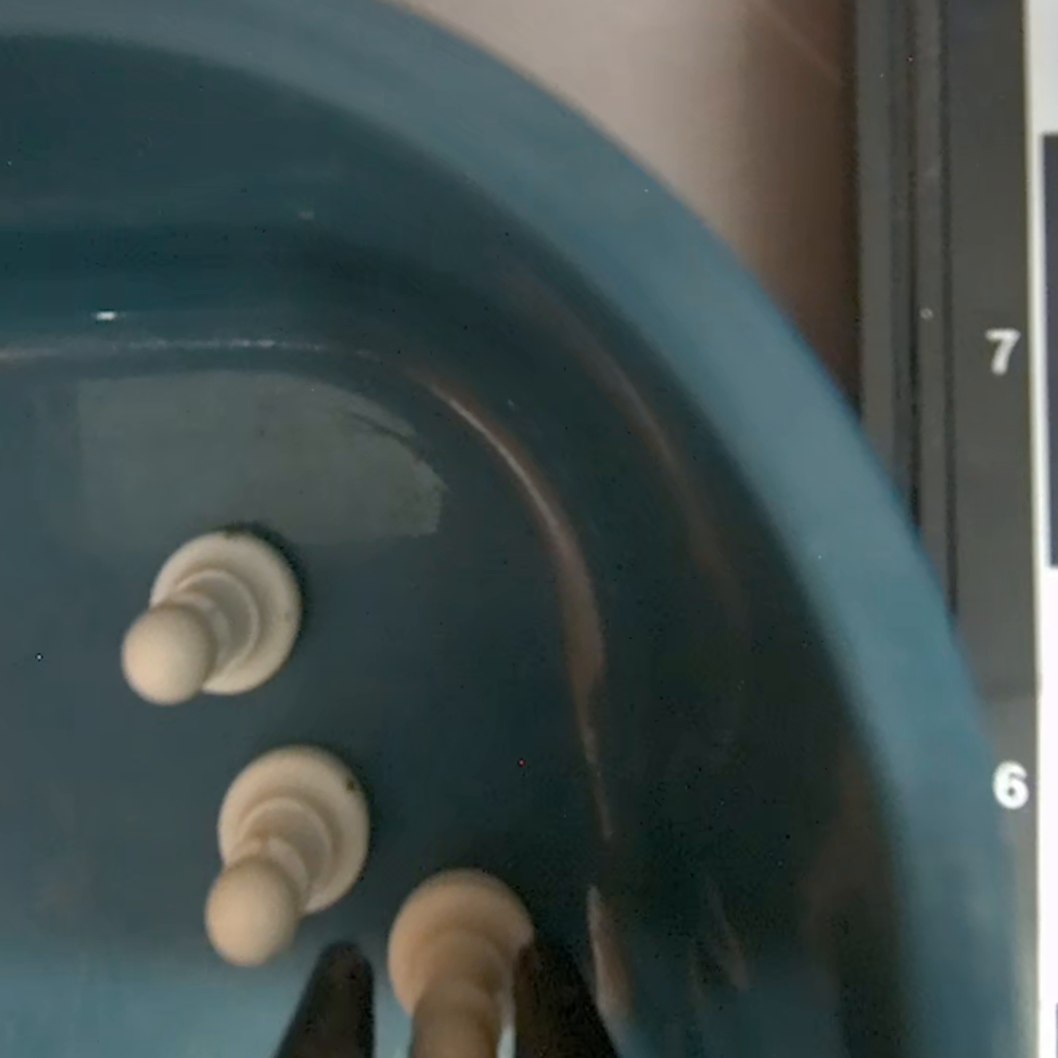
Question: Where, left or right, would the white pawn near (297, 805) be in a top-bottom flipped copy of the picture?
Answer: Left

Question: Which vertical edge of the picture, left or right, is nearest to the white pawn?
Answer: Left

